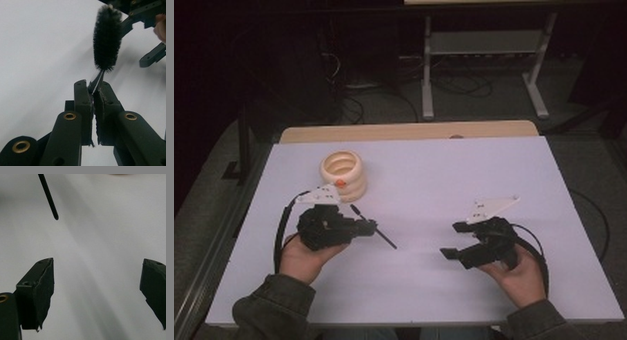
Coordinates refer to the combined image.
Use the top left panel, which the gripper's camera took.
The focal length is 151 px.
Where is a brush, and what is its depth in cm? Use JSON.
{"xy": [107, 36], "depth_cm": 7.5}
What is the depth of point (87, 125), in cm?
8.3
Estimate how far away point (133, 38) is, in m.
0.42
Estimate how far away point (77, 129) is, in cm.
6.6
